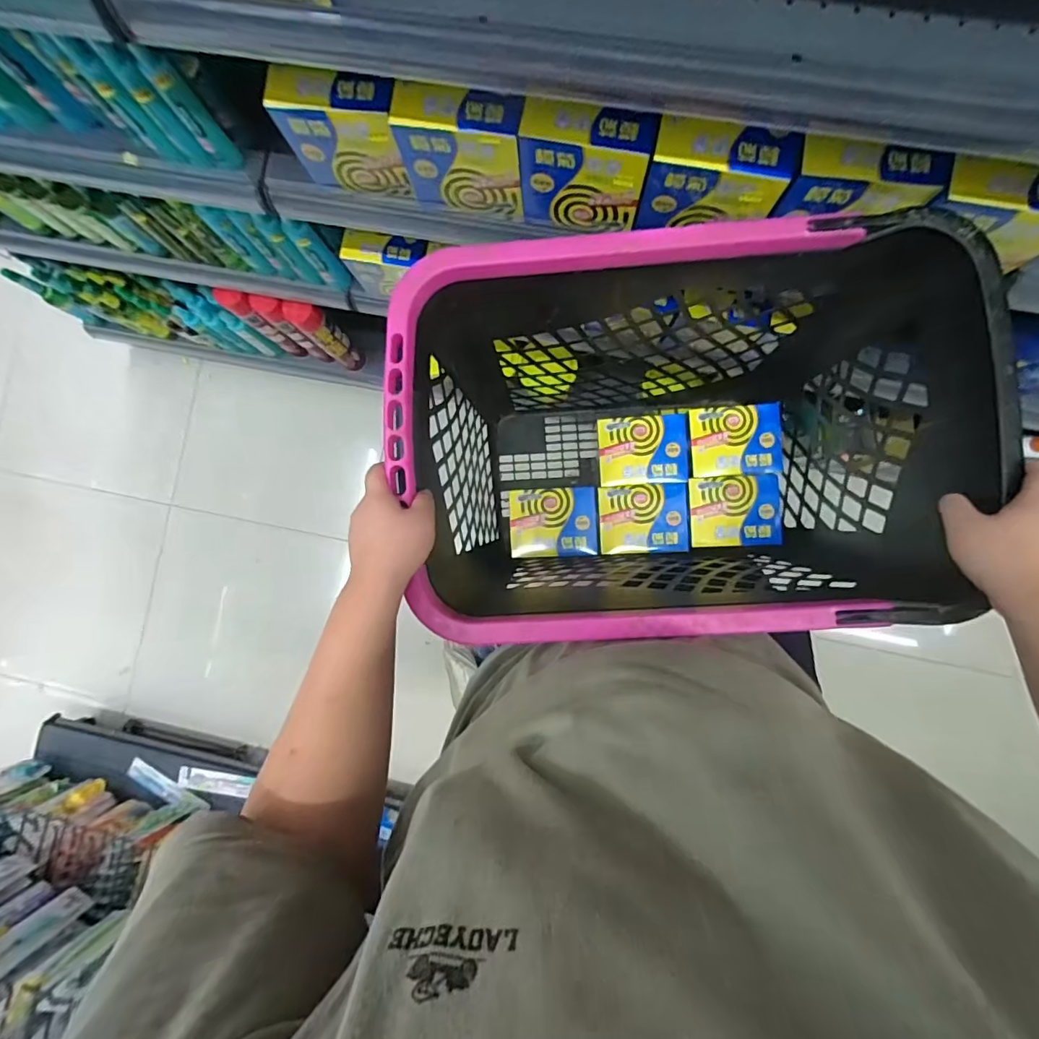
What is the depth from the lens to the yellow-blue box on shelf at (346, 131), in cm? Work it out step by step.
Edge pixels: (262, 102), (391, 102)
True span across the line of sight ≈ 14.5 cm
Span in pixels = 391 - 262 = 129 px
Focal length ≈ 500 px
Depth = focal length · true span / span in pixels = 500 · 14.5 / 129 = 56.2 cm
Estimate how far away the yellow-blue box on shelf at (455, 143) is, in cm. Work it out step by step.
Edge pixels: (455, 87), (456, 210)
True span across the line of sight ≈ 13.6 cm
Span in pixels = √((456 - 455)² + (210 - 87)²) = 123 px
Depth = focal length · true span / span in pixels = 500 · 13.6 / 123 = 55.3 cm
